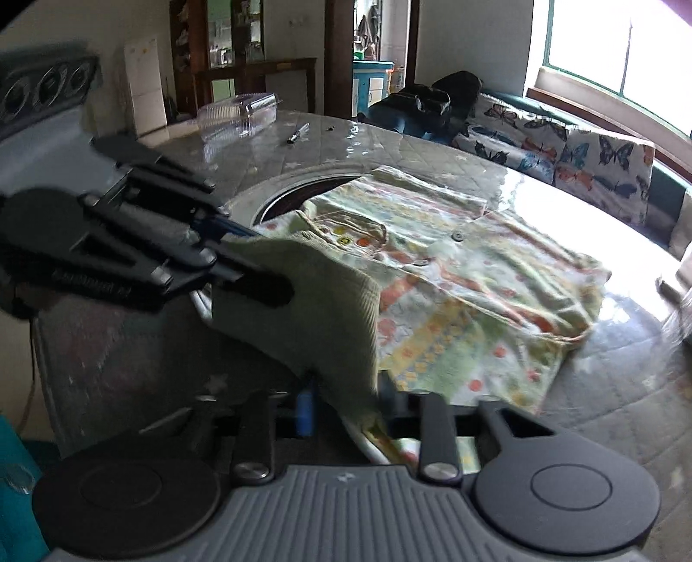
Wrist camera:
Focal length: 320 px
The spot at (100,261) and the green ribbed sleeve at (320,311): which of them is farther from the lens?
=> The green ribbed sleeve at (320,311)
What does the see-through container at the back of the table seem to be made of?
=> Clear plastic
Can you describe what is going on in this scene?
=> A robotic or hand-held gripper is holding part of a light, colorfully patterned garment that lies on a shiny table. A clear container sits farther back on the table, and a seat with butterfly-patterned cushions is by a bright window. Other furniture and a doorway can be seen in the background.
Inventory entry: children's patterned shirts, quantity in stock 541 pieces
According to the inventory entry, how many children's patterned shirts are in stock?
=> There are 541 pieces in stock.
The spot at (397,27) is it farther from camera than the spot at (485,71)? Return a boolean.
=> True
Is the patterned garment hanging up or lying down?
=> Most of it is lying down on the table, with one part lifted by the gripper.
